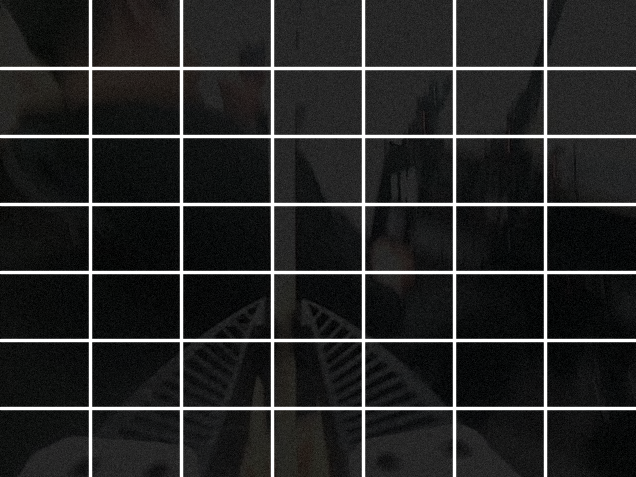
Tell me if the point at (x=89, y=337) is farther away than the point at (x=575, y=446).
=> nope
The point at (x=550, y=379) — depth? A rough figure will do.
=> ~1.18 m
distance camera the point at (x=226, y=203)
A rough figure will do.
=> ~0.38 m
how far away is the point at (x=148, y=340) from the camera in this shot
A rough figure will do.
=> ~0.40 m
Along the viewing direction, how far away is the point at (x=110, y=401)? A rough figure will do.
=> ~0.35 m
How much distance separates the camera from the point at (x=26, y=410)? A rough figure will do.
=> ~0.34 m
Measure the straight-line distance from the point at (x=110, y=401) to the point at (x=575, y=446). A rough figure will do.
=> ~1.06 m
